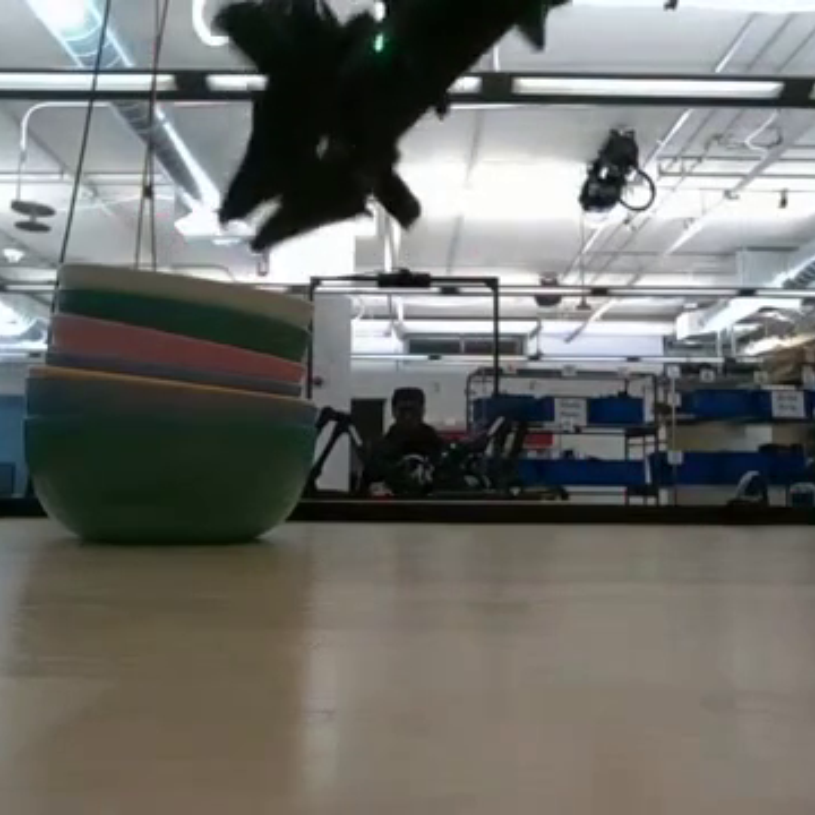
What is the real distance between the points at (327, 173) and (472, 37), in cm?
11.9
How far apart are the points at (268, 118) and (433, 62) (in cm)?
9.8
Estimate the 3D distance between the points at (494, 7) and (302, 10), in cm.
11.0
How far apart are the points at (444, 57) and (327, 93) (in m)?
0.078
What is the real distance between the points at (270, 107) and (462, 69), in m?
0.113
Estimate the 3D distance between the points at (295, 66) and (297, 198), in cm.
12.3
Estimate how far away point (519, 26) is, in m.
0.422
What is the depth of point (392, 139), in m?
0.432
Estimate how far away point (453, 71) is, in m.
0.421
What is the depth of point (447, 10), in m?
0.401
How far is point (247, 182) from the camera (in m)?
0.427
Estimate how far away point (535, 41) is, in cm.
42.3
